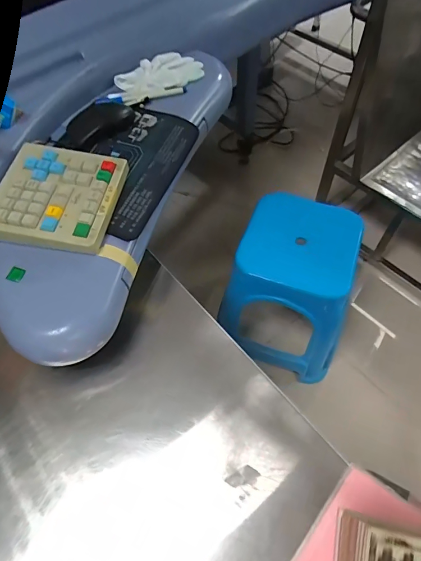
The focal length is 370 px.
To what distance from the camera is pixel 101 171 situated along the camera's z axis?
0.522 m

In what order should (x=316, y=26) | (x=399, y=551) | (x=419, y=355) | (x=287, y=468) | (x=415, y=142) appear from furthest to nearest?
(x=316, y=26) → (x=419, y=355) → (x=415, y=142) → (x=287, y=468) → (x=399, y=551)

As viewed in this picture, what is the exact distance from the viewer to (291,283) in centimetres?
83.1

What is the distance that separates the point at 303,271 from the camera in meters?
0.845

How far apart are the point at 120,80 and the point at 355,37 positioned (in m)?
1.237

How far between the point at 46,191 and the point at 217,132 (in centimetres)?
148.3

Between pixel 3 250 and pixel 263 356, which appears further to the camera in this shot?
pixel 263 356

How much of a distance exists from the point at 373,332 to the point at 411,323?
149 mm

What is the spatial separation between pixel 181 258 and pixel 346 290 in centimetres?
79.3

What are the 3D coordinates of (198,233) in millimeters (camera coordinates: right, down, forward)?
(-46, -189, 1485)

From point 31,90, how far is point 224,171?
1.130 m

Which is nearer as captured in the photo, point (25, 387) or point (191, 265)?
point (25, 387)

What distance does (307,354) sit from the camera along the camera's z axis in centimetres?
105.9

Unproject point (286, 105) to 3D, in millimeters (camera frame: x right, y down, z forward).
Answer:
(354, -813, 1715)

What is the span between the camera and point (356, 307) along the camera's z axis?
1587 mm

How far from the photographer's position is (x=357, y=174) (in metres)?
1.157

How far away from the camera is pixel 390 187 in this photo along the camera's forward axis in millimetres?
1129

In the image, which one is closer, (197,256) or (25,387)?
(25,387)

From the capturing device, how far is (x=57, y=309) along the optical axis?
473 mm

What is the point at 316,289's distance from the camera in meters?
0.827

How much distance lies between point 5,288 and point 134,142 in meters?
0.295

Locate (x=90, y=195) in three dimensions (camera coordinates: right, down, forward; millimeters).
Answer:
(-163, -116, 503)

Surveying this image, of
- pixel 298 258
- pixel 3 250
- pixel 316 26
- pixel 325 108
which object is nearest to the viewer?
pixel 3 250
